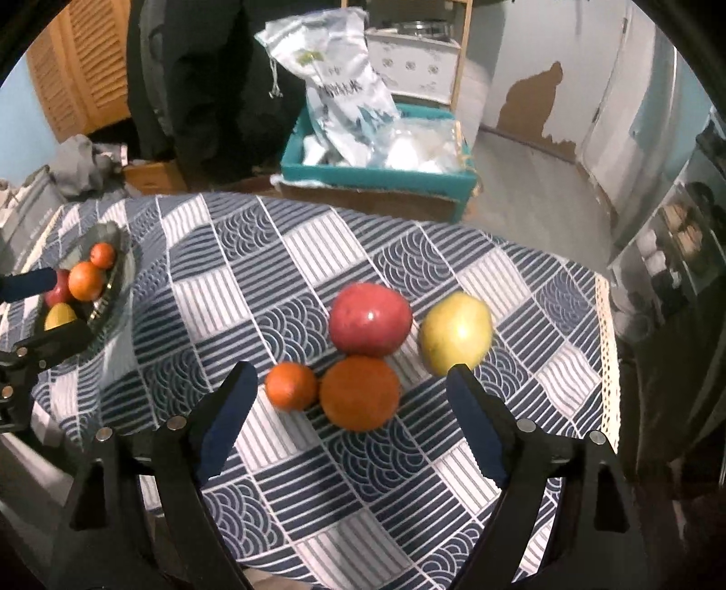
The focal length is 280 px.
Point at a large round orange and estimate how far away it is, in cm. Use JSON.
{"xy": [360, 393], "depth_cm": 20.4}
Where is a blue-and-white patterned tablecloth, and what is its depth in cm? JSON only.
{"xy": [291, 254], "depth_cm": 32.0}
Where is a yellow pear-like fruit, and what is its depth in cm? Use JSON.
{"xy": [455, 331], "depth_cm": 22.4}
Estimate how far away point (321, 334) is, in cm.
28.2
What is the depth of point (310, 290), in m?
0.30
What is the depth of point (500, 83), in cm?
97.1
